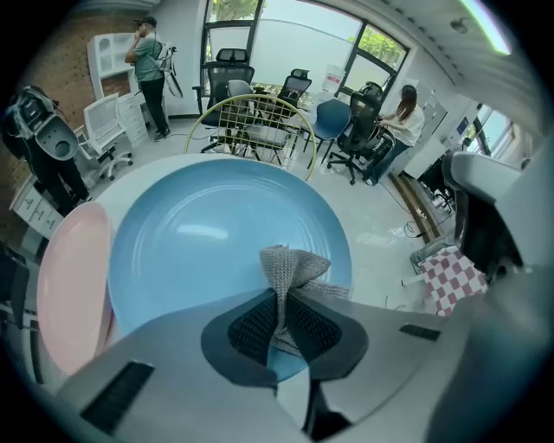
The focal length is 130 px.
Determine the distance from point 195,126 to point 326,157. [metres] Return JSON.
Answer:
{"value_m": 1.86}
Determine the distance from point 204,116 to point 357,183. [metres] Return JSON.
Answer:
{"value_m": 1.85}
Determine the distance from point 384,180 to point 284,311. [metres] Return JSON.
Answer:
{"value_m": 2.86}
